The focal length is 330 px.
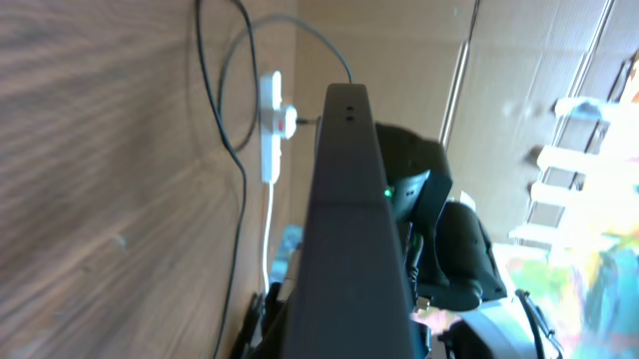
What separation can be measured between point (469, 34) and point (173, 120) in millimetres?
809

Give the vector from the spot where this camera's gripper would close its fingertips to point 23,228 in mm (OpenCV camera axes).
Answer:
(-142, -10, 59)

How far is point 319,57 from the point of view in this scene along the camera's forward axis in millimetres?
872

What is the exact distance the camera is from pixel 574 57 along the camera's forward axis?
82.7 cm

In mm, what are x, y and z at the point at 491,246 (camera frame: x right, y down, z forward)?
(146, 57, 275)

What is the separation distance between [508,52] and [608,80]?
27.6 cm

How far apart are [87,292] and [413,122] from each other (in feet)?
2.809

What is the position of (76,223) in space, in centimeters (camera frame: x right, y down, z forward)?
(-14.2, 2.6, 18.7)

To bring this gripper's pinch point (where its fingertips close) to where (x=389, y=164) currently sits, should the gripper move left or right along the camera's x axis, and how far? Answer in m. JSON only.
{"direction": "right", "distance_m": 0.044}

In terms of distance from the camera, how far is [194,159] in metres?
0.328

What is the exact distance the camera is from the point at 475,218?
27.5 centimetres

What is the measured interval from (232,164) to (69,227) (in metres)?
0.269

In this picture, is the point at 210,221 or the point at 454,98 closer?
the point at 210,221

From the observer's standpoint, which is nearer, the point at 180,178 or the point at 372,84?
the point at 180,178

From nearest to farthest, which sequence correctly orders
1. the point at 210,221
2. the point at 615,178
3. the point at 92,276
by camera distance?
the point at 92,276
the point at 210,221
the point at 615,178

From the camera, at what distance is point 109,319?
0.732 ft

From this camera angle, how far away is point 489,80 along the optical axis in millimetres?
861

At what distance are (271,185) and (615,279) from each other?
119.8cm

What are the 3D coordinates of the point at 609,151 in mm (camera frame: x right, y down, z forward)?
(816, -82, 905)

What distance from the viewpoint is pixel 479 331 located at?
326 mm

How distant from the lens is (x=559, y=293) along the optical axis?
43.51 inches

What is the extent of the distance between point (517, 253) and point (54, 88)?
1222 millimetres

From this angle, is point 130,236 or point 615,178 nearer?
point 130,236

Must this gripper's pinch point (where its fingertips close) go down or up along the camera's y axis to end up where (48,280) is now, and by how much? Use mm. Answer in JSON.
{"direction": "down", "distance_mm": 20}

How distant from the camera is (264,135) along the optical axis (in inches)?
23.10

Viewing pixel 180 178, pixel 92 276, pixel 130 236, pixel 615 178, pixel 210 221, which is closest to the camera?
pixel 92 276

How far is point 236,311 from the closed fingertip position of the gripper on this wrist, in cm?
49.9
